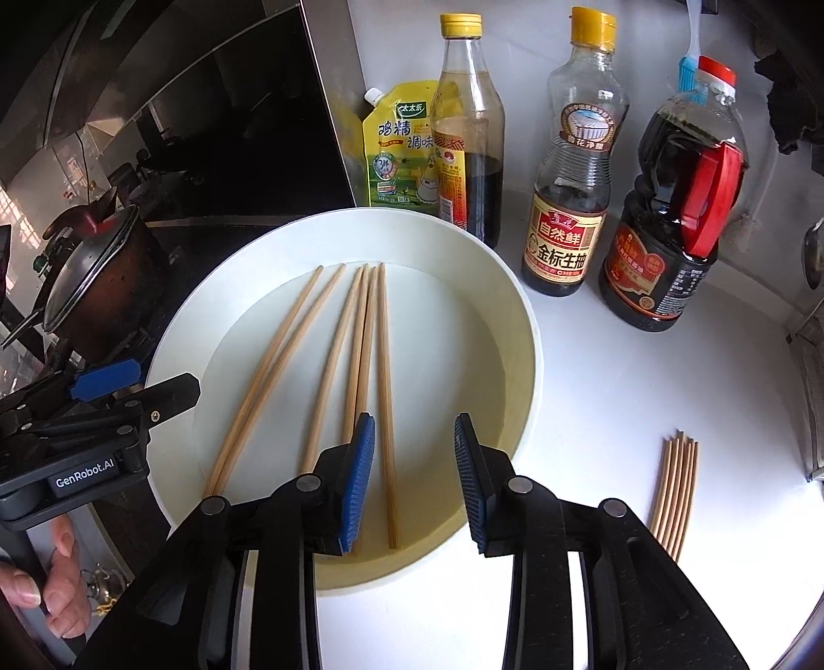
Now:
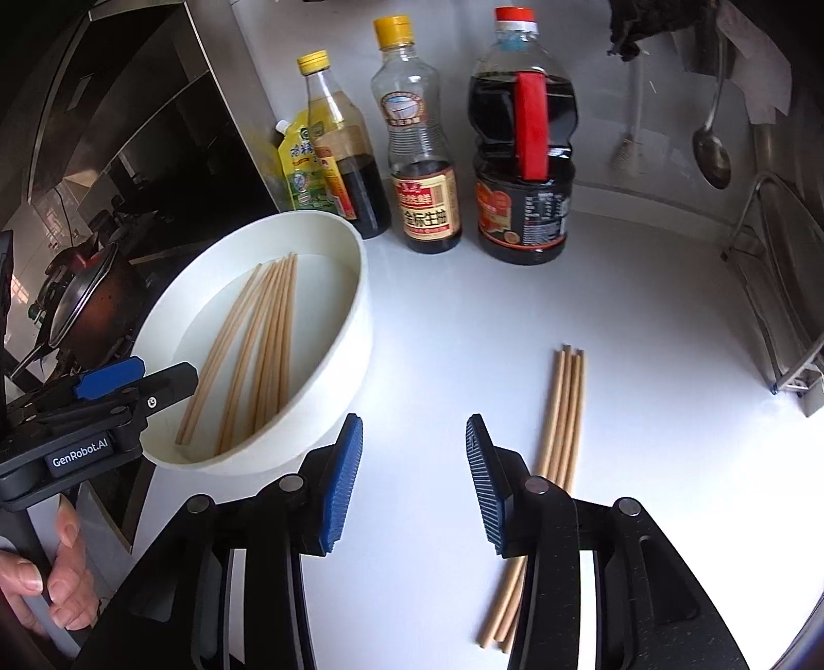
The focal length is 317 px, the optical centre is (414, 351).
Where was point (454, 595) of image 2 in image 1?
out of view
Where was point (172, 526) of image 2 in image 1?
on the gripper
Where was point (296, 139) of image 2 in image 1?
[389, 115]
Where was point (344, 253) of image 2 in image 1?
[462, 277]
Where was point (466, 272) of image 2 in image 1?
[585, 326]
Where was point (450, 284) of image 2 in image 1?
[574, 340]
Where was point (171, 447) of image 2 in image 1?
hidden
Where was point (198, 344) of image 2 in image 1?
[241, 361]
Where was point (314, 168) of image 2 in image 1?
[408, 155]
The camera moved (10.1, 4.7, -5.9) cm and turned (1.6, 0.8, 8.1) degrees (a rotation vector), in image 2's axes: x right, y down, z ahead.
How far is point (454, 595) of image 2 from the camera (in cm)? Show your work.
Same point in image 1: out of view, so can't triangulate
Depth by eye ≈ 16.7 cm
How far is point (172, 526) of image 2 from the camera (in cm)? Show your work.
Same point in image 1: it moves with the camera, so can't triangulate
Depth by eye ≈ 5.3 cm
